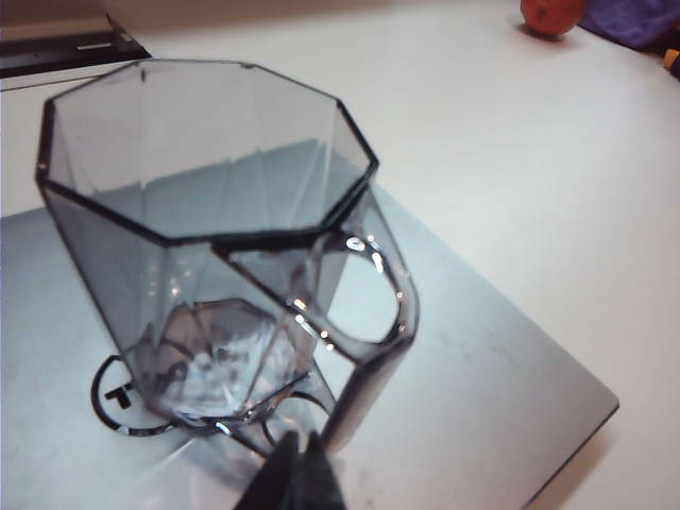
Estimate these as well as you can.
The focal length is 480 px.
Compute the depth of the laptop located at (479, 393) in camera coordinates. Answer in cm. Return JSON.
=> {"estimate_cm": 20.4}
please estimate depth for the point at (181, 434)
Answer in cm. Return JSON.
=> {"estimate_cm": 16.9}
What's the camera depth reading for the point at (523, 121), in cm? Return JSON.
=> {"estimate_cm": 43.7}
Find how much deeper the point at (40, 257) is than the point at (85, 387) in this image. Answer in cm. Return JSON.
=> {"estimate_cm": 3.5}
